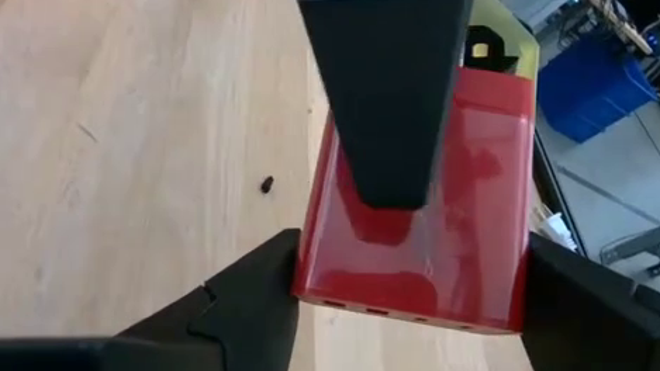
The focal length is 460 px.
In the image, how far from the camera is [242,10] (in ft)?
1.162

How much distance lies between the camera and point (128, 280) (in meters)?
0.210

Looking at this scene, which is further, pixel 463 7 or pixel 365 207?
pixel 365 207

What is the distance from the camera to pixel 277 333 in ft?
0.277

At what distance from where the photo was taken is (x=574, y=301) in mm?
73

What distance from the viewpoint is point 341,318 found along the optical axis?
0.865 ft

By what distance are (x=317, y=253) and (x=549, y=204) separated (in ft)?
1.489

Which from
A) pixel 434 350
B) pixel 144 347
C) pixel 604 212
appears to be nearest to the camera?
pixel 144 347

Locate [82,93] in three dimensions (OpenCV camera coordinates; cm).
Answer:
(-12.9, -4.8, 24.2)

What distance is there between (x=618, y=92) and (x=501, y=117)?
3.371m

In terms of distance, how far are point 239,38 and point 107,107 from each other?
0.123 metres

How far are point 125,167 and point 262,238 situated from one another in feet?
0.262

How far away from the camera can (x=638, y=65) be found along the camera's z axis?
2.919 m

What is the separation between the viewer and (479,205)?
90mm

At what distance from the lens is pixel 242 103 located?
0.999 ft

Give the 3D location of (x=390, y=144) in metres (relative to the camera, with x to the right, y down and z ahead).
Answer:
(0.010, -0.007, 0.076)

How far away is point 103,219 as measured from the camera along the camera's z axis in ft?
0.709

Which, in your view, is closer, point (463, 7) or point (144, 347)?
point (144, 347)

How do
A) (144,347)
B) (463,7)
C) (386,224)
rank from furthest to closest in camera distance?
(386,224) → (463,7) → (144,347)

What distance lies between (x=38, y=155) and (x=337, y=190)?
0.181m

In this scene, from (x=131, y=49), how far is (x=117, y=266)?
0.445 feet

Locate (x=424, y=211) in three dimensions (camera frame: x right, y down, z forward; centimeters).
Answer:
(1.9, 0.5, 8.9)
